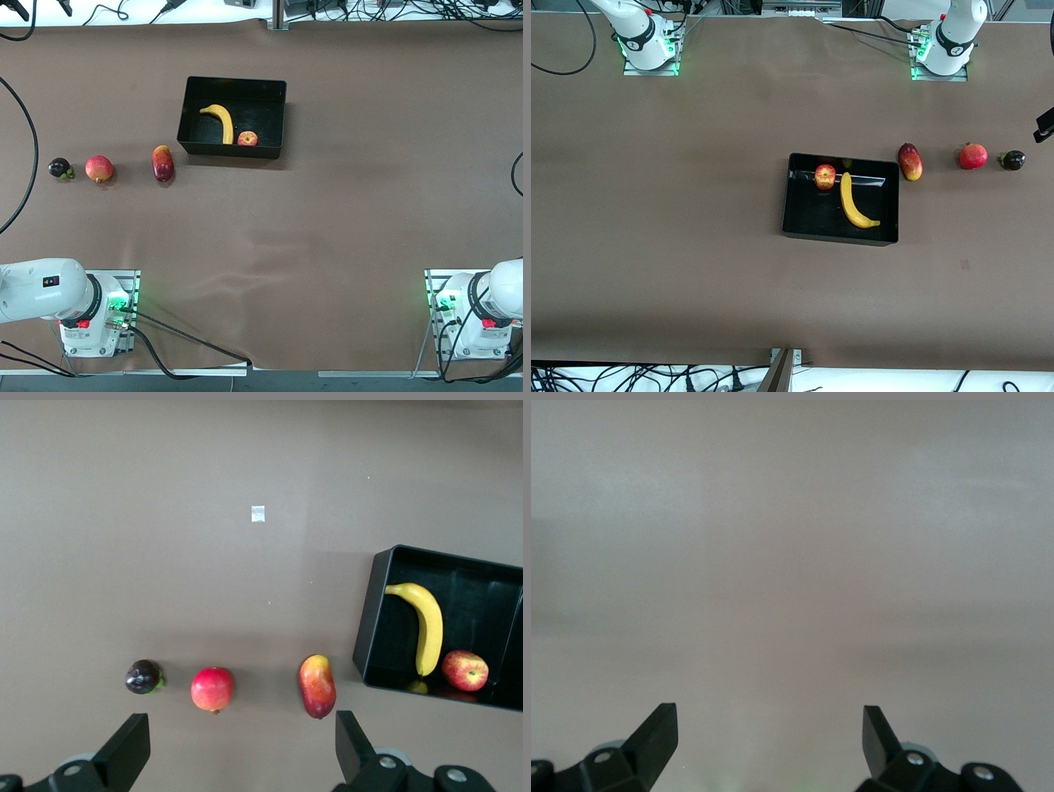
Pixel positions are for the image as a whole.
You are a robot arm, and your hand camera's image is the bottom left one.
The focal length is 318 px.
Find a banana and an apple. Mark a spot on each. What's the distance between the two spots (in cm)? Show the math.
Banana: at (426, 624), depth ≈ 58.4 cm
Apple: at (465, 670), depth ≈ 56.4 cm
Offset in the image plane ≈ 10.0 cm
Depth offset = 58.4 − 56.4 = 2.0 cm
Distance = √(offset in the image plane² + depth offset²) = √(10.0² + 2.0²) = 10.2 cm
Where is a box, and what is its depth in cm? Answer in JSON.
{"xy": [367, 636], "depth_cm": 55.3}
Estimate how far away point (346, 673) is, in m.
0.627
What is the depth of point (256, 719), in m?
0.635
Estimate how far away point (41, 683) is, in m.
0.620
